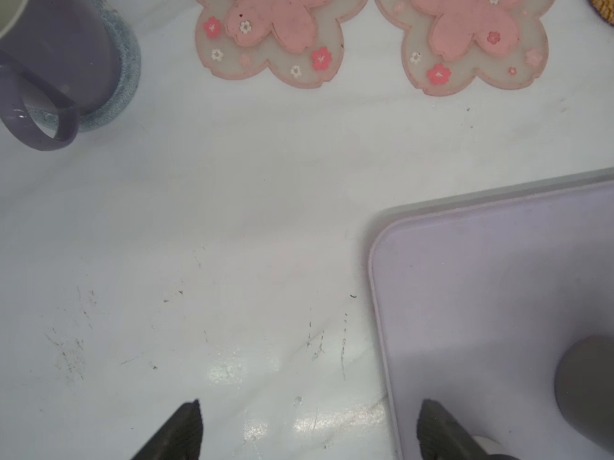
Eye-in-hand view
As seen from the camera, a string stretched from the gripper to the lavender mug at pixel (15,31) would run in which direction, left or right? Left
Suppose a grasp at the current spot misses the lavender mug at pixel (15,31). Seen from the camera, which side of the lavender mug at pixel (15,31) did the empty grasp land on, right or left? Right
